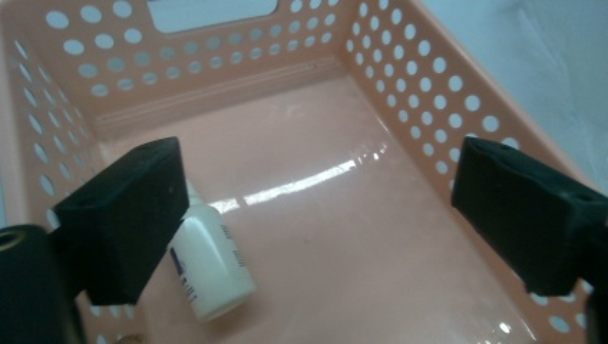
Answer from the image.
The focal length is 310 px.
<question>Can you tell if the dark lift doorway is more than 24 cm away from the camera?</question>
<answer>not visible</answer>
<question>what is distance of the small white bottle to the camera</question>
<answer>14.3 cm</answer>
